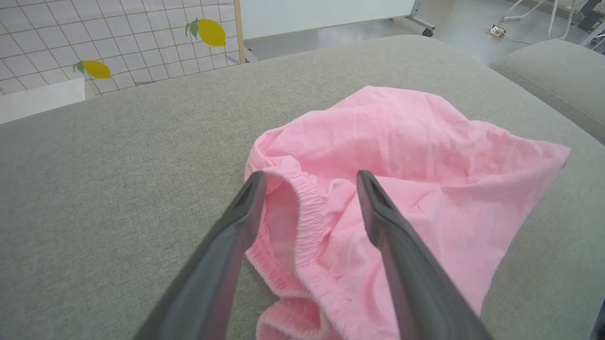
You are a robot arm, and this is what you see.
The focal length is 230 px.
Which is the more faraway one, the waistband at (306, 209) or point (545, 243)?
Point (545, 243)

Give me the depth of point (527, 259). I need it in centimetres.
About 19.6 cm

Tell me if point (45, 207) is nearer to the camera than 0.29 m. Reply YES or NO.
YES

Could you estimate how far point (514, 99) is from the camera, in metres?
About 0.369 m

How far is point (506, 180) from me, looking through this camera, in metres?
About 0.181 m

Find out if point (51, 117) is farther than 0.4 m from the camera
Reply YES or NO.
NO

